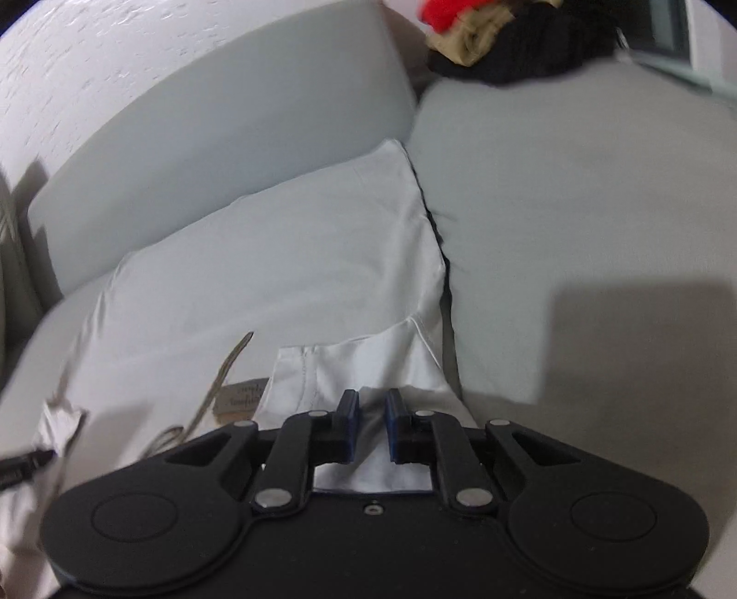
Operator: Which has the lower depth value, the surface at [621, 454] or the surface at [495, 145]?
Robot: surface at [621, 454]
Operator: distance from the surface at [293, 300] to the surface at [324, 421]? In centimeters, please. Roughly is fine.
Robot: 14
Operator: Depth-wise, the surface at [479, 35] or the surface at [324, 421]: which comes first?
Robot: surface at [324, 421]
